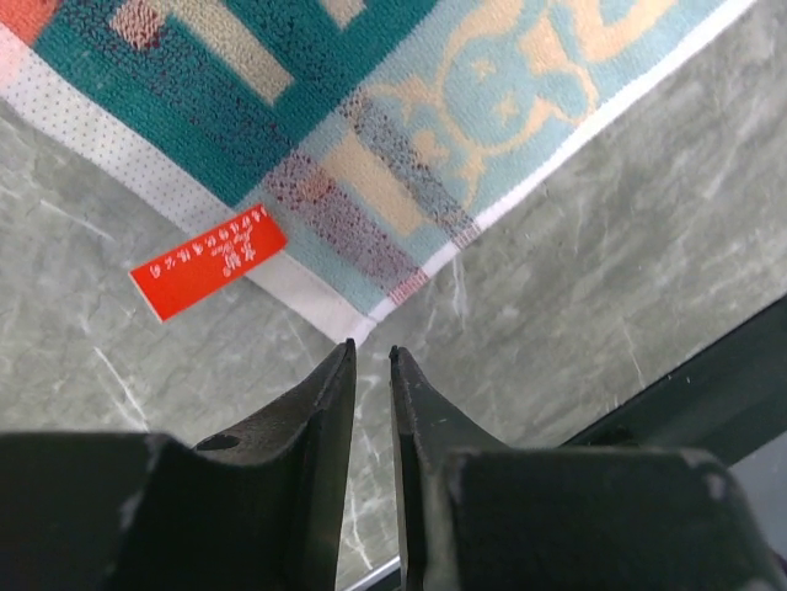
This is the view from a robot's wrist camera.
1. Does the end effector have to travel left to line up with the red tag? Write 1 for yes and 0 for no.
1
